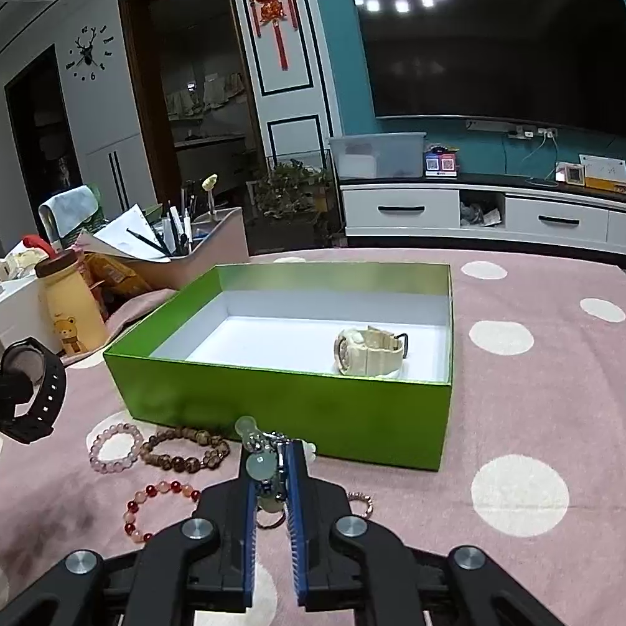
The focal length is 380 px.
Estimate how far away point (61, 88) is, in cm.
230.1
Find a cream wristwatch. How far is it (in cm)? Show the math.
Location: (371, 351)
Endpoints: (334, 351), (407, 351)
Span in pixels = 407 - 334 = 73 px
True span ≈ 6.6 cm
Depth = focal length · true span / span in pixels = 380 · 6.6 / 73 = 34.4 cm
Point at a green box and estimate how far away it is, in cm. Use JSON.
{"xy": [167, 371], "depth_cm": 28.4}
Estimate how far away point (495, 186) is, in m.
1.493
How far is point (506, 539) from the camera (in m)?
0.179
